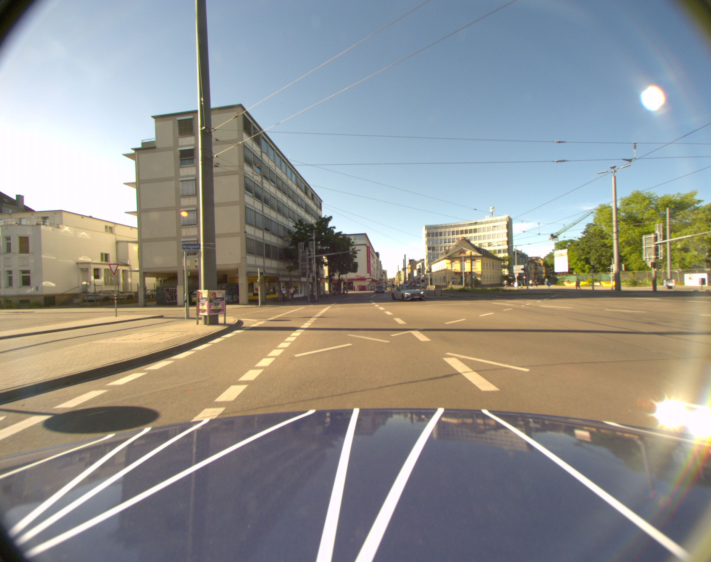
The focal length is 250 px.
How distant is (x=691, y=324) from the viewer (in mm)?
8533

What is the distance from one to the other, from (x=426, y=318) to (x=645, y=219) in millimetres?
89551

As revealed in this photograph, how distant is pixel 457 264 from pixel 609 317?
65.6m

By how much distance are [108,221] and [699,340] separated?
173ft

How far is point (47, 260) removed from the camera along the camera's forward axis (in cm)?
2817

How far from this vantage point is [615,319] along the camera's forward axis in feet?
33.2

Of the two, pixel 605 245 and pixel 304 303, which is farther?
pixel 605 245

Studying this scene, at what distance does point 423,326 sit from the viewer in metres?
9.42

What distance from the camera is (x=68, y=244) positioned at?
30.2 metres

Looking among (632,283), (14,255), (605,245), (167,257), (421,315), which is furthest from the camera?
(605,245)

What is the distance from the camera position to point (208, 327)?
895cm

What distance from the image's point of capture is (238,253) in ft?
80.3

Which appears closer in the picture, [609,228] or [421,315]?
[421,315]

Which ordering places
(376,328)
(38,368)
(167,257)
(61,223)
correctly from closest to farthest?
(38,368) < (376,328) < (167,257) < (61,223)

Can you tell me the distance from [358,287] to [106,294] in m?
49.1

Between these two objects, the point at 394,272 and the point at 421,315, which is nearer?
the point at 421,315

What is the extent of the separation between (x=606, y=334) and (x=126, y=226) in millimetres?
52713

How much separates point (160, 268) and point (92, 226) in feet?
57.4

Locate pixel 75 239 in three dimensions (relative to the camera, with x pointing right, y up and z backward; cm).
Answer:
(-3486, 544, -3095)

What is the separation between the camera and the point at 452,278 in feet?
242

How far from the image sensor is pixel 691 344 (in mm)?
6171

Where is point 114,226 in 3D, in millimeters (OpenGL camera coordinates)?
(-34758, 8190, -35811)

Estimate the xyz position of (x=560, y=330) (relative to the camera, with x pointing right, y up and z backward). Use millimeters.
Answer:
(6617, -1505, -8125)
